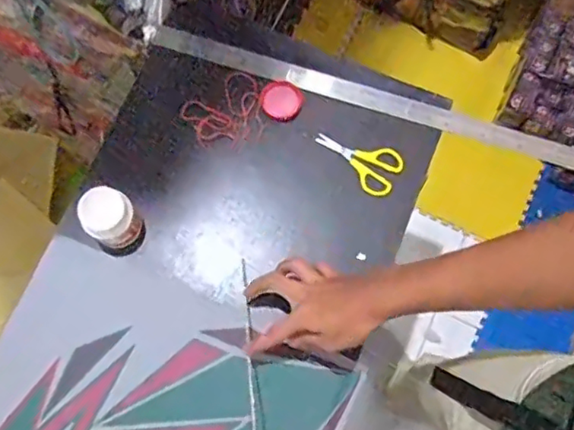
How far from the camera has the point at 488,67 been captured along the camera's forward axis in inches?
65.31

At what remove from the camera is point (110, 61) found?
872mm

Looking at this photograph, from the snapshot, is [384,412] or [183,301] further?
[384,412]

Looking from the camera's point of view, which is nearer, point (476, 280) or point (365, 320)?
point (476, 280)

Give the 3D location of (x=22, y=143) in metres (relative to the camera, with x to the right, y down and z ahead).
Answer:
(-0.641, -0.172, 1.447)

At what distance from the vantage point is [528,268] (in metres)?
0.485

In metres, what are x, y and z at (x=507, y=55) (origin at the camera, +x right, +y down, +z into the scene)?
(0.603, -0.436, 1.595)

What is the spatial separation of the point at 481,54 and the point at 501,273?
127.5 cm

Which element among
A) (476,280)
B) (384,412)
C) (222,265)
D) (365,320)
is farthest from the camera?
(384,412)

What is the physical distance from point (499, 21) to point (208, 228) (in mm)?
1105

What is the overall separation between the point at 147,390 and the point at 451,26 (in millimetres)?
1265

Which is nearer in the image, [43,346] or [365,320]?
[365,320]

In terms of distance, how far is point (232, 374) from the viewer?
690 mm

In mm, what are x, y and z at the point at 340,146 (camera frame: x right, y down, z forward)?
(70, -89, 760)

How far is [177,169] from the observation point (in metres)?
0.755

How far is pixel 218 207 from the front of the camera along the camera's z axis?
74.6 cm

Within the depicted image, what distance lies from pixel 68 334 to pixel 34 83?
620 millimetres

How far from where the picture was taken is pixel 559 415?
1.450 feet

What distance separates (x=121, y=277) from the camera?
0.726 m

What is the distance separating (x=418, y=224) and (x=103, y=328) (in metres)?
0.957

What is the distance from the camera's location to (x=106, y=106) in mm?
1007

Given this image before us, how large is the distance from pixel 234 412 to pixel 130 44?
51.6cm

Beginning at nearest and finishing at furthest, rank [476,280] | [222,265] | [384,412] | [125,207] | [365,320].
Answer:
[476,280] < [365,320] < [125,207] < [222,265] < [384,412]
